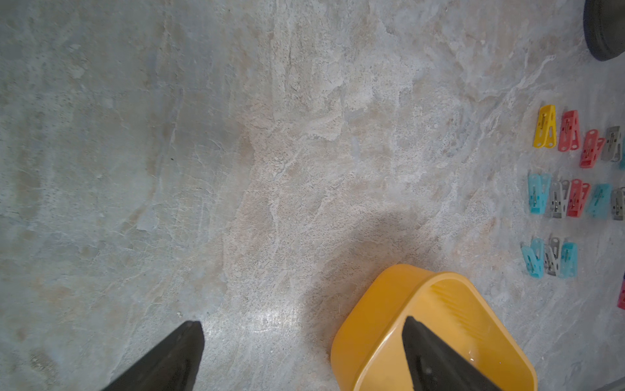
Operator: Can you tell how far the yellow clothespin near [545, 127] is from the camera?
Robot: 0.308 metres
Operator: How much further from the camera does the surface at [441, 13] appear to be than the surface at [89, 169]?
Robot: 0.088 metres
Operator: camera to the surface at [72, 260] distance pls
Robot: 0.162 metres
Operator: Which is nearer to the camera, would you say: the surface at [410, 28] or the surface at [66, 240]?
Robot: the surface at [66, 240]
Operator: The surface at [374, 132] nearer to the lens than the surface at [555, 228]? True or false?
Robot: true
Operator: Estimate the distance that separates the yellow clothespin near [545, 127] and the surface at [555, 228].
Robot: 0.157 metres
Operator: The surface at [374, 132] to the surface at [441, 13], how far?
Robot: 0.156 metres
